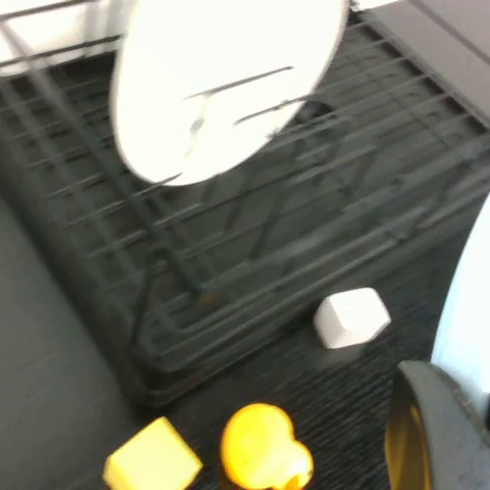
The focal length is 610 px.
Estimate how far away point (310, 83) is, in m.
0.489
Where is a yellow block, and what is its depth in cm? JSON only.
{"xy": [152, 460], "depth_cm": 34.1}
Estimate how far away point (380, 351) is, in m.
0.455
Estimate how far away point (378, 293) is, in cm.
48.5
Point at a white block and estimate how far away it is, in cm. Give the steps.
Location: (351, 315)
Endpoints: (315, 326), (386, 309)
Size in pixels = √((386 − 315)² + (326 − 309)²) = 73 px
True size ≈ 5.1 cm
Depth = focal length × true size / size in pixels = 610 × 5.1 / 73 = 42.6 cm
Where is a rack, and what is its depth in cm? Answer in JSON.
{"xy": [237, 254], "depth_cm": 47.6}
